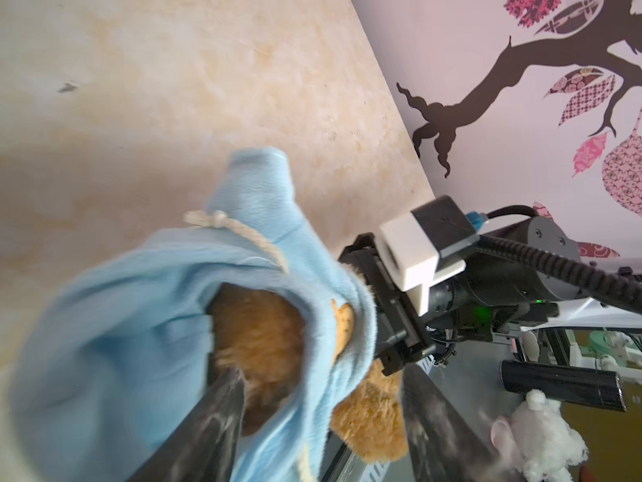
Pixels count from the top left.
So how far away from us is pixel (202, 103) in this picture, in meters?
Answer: About 0.311 meters from the camera.
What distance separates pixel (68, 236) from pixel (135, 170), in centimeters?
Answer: About 7.5 centimeters.
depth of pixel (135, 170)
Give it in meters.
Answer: About 0.255 meters from the camera.
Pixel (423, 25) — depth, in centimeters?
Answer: Depth: 57.5 centimeters.
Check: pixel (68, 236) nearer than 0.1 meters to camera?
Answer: Nope.
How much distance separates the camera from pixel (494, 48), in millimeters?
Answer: Estimated at 521 millimeters.
